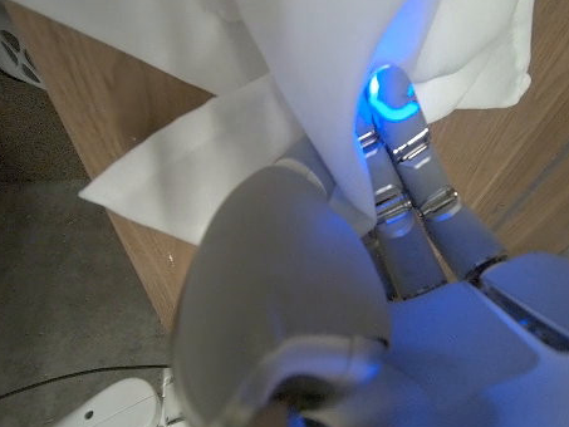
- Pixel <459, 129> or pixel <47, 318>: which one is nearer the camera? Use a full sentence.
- Between pixel <459, 129> and pixel <47, 318>, the lens is nearest to pixel <459, 129>.
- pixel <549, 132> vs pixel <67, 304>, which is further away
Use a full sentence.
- Between pixel <549, 132> and pixel <67, 304>, the more distant from the lens is pixel <67, 304>.
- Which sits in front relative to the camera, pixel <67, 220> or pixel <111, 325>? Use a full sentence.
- Of the two, pixel <67, 220> and pixel <111, 325>, the one nearest the camera is pixel <111, 325>.
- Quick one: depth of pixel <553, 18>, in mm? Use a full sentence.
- Pixel <553, 18> appears at a camera distance of 193 mm.
